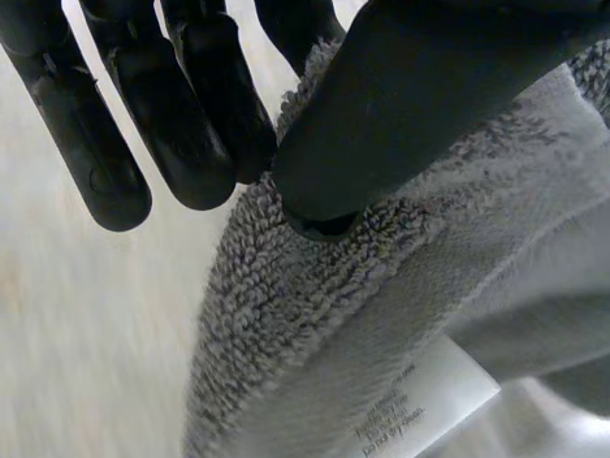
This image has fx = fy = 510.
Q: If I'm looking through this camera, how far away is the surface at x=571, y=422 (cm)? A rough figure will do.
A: 64cm
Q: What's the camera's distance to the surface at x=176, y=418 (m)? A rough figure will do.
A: 0.49m
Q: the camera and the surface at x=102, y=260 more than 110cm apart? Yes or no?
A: No
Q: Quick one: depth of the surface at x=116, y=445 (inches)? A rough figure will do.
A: 18in
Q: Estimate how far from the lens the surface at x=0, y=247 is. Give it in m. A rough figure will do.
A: 0.47m
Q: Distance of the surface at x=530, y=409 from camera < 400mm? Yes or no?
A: No
